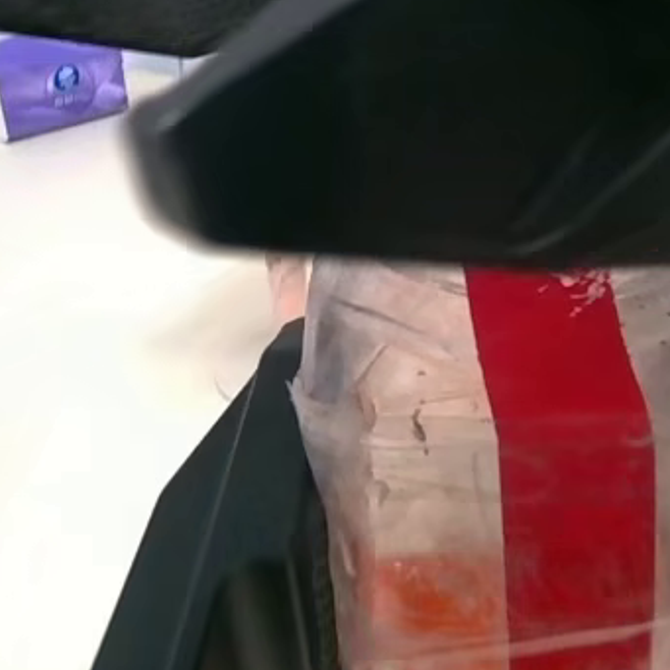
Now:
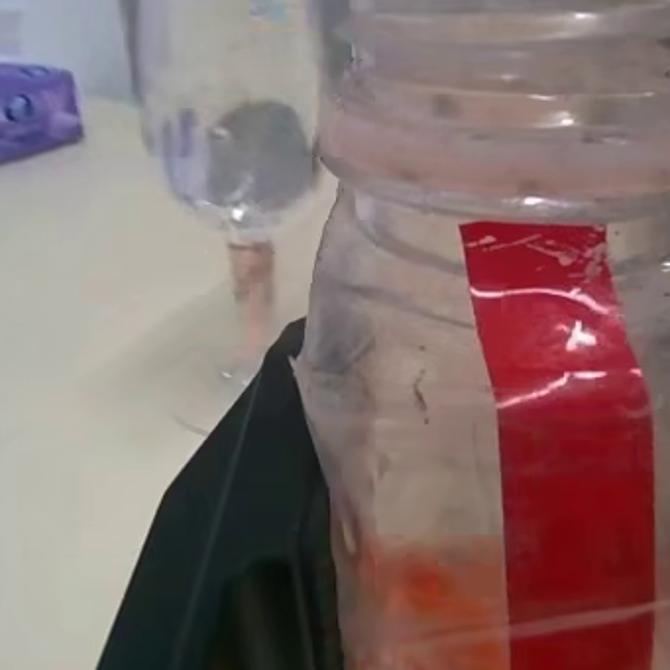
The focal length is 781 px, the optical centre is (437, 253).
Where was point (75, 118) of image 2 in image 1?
[121, 90]
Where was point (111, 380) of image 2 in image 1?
[141, 344]
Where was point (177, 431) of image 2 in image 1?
[203, 397]
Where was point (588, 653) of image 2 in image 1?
moved
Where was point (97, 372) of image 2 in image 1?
[128, 336]
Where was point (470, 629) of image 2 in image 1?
moved
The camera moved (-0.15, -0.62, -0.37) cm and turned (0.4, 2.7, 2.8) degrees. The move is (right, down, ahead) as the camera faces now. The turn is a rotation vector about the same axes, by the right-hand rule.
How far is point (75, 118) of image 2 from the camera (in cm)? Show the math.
Match in image 1: (121, 90)
Lens distortion: small
Without the rotation = (121, 90) rotated by (-0.4, -2.7, -2.8) degrees = (70, 109)
Disparity in y = 109 - 118 = -9 px, too small to triangulate
Depth by eye ≈ 66.0 cm
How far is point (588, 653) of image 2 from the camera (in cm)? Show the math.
Match in image 1: it moved, so can't triangulate
Depth by eye ≈ 6.4 cm
